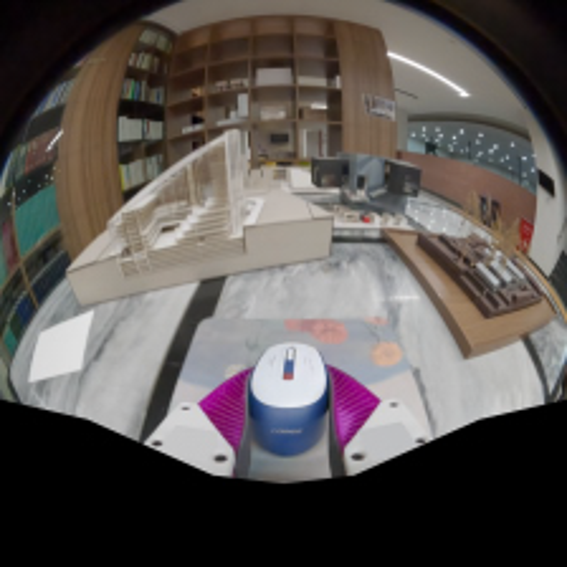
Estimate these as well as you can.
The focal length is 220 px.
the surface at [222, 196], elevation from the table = 14.2 cm.
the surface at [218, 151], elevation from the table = 21.5 cm.
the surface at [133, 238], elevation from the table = 10.6 cm.
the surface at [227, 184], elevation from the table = 15.9 cm.
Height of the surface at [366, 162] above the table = 19.0 cm.
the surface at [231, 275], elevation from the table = 0.0 cm.
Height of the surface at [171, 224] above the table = 8.8 cm.
